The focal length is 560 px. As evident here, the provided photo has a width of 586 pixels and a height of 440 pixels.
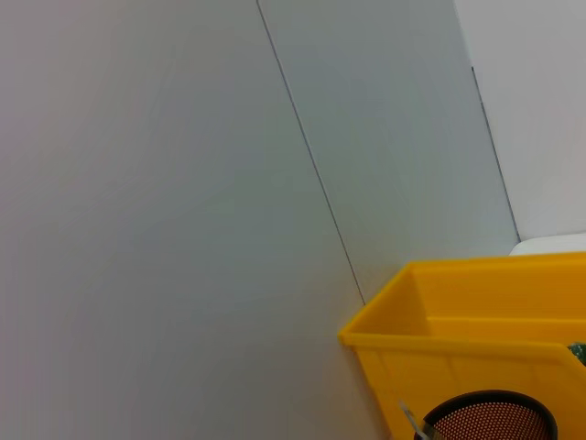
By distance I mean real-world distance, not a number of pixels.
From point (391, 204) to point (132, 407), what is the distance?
0.335 meters

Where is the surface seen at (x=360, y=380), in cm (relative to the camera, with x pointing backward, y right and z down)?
(-49.3, 6.5, 14.0)

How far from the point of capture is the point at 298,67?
0.471 m

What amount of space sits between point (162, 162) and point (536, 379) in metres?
0.287

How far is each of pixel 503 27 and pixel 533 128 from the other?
13.9cm

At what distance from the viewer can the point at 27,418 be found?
28.1cm

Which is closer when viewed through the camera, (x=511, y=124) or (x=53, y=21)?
(x=53, y=21)

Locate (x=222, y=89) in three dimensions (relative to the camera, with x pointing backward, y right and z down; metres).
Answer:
(-0.401, -0.046, -0.095)

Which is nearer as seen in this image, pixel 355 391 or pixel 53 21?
pixel 53 21

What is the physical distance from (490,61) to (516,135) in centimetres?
10.6

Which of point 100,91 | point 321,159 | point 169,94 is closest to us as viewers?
point 100,91

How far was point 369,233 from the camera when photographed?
53.0 cm

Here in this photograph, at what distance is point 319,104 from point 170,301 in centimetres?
22.9

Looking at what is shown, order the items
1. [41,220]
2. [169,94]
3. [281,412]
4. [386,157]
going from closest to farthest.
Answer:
[41,220], [169,94], [281,412], [386,157]

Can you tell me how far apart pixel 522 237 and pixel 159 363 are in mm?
648

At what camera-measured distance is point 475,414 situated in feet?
1.189

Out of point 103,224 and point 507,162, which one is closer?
point 103,224

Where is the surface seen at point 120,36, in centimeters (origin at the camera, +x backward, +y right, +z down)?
(-34.1, -10.0, -11.3)

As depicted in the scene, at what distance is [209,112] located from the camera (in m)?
0.390

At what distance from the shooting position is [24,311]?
0.285 metres

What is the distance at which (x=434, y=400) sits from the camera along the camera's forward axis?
1.467 feet

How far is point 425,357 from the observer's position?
431mm

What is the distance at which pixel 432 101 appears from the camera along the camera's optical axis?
2.158 feet
